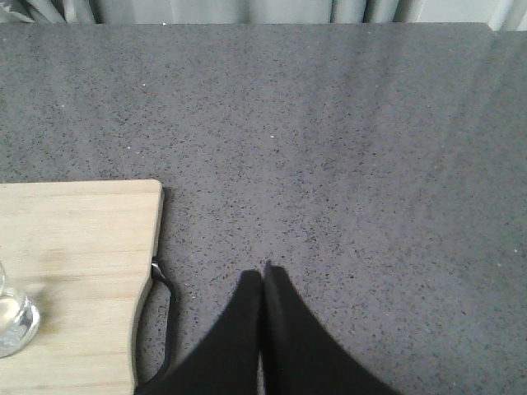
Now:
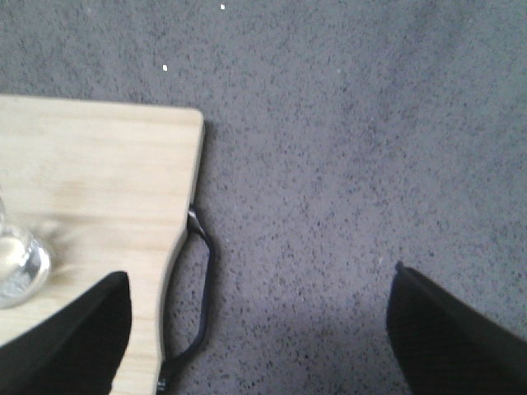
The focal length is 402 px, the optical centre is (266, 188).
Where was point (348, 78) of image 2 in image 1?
[280, 141]
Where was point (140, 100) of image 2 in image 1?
[109, 176]
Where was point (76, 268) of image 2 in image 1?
[61, 318]
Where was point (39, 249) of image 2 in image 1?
[31, 306]
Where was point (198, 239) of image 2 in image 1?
[161, 285]
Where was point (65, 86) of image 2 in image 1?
[45, 171]
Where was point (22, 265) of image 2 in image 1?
[17, 320]
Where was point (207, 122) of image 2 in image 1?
[165, 188]
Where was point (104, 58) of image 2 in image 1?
[77, 144]
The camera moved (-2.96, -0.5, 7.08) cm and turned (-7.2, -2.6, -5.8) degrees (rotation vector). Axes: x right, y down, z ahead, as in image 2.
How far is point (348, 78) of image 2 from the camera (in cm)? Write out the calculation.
Same point in image 1: (280, 141)
Lens distortion: small
Corrected for the turn = (280, 141) rotated by (7.2, 2.6, 5.8) degrees = (306, 91)
Disparity in x = 306 − 348 = -42 px
Pixels from centre = 306 − 266 = 40 px
Depth = (focal length × move right − pixels from centre × move ahead) / disparity = (402 × (-2.96) − 40 × 7.08) / (-42) = (-1189.92 − 283.2) / (-42) = -1473.12 / (-42) = 35.1 cm
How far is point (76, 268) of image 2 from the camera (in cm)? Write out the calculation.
Same point in image 1: (61, 318)
Lens distortion: small
Corrected for the turn = (61, 318) rotated by (7.2, 2.6, 5.8) degrees = (80, 243)
Disparity in y = 243 − 268 = -25 px
Pixels from centre = 243 − 188 = 55 px
Depth = (focal length × move down − pixels from centre × move ahead) / disparity = (402 × (-0.5) − 55 × 7.08) / (-25) = (-201 − 389.4) / (-25) = -590.4 / (-25) = 23.6 cm
